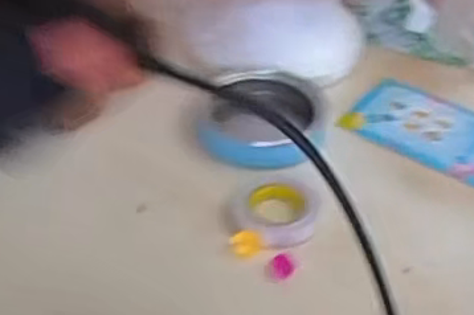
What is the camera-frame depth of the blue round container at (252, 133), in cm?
59.4
